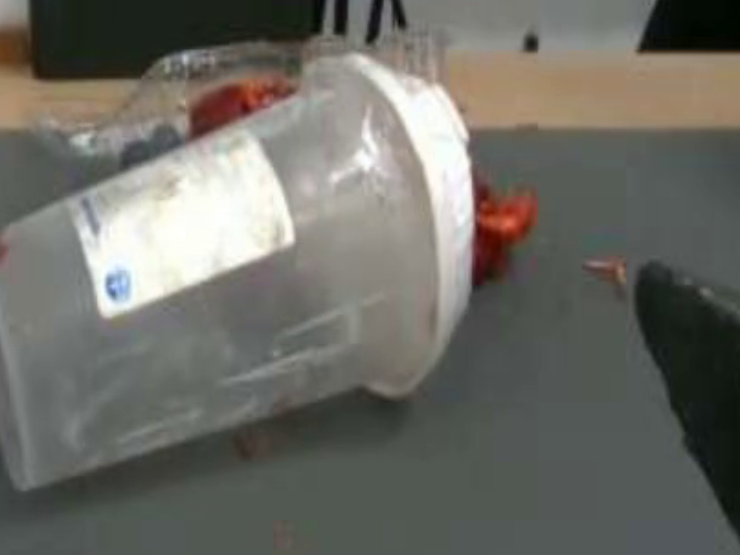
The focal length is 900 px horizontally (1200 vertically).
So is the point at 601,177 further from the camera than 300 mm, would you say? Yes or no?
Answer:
Yes
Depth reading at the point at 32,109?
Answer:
Roughly 594 mm
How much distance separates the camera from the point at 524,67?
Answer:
Roughly 821 mm
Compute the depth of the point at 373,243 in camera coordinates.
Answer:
Roughly 267 mm
